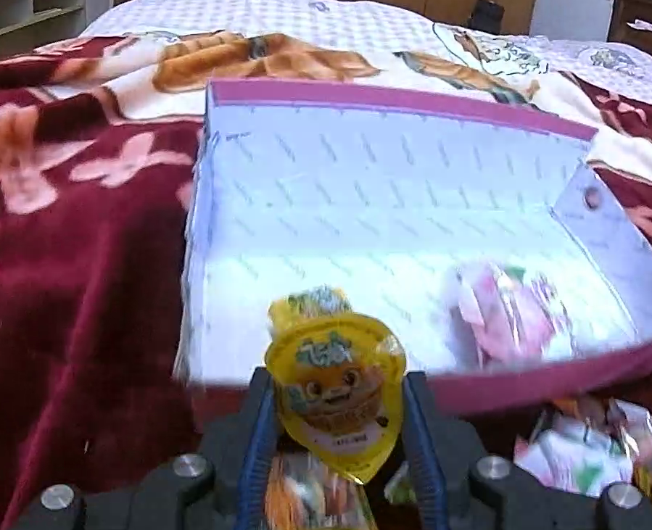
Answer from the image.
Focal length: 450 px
Input: What's the camera's distance to the yellow jelly pouch at pixel <336, 396>?
A) 27 mm
B) 111 mm
C) 44 mm
D) 69 mm
Output: B
Input: depth from camera for pixel <574, 64>
A) 424 mm
B) 955 mm
C) 637 mm
Output: B
Input: Please report the distance between the lens and pixel <209, 315>.
A) 62 mm
B) 227 mm
C) 119 mm
D) 436 mm
Output: B
Input: Estimate, in the real 3D scene, the distance from pixel <574, 64> to the yellow jelly pouch at pixel <336, 396>.
A) 1208 mm
B) 823 mm
C) 1773 mm
D) 2603 mm
Output: A
Input: What's the spatial distance between pixel <209, 315> and pixel <556, 511>?
A) 195 mm
B) 89 mm
Output: A
